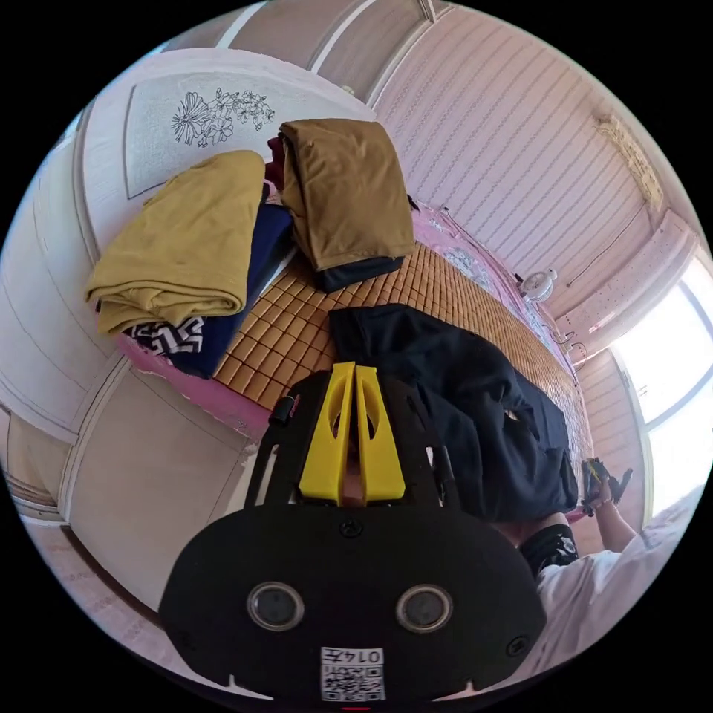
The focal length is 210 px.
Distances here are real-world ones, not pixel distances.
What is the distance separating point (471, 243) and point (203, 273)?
1701 millimetres

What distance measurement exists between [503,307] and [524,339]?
0.613ft

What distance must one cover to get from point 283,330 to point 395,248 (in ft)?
0.889

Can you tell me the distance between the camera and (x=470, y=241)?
1319mm

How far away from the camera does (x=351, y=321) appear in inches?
14.22

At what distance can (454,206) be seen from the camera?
1.442 m

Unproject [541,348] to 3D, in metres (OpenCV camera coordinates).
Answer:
(0.974, -0.076, 0.856)

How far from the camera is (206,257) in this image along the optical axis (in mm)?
172

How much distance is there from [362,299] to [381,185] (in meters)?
0.245

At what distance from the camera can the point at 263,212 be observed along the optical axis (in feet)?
0.914

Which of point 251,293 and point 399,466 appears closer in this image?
point 399,466

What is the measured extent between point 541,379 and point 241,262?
1053mm

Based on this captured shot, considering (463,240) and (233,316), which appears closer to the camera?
(233,316)

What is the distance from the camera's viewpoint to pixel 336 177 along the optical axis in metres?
0.282

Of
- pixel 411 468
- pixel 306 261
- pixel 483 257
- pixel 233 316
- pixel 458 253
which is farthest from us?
pixel 483 257

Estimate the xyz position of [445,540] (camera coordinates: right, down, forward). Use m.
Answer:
(0.023, 0.048, 0.041)

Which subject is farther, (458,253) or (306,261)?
(458,253)

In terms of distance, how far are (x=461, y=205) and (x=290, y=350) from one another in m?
2.034

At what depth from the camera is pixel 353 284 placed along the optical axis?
447mm

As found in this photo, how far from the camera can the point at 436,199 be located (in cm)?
144.1

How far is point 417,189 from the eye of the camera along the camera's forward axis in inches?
55.91

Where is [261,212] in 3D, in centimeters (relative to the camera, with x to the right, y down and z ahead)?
(-16.6, -25.7, 27.7)

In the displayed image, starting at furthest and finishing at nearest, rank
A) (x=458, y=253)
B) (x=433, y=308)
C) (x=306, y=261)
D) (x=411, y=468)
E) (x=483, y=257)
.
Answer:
(x=483, y=257)
(x=458, y=253)
(x=433, y=308)
(x=306, y=261)
(x=411, y=468)
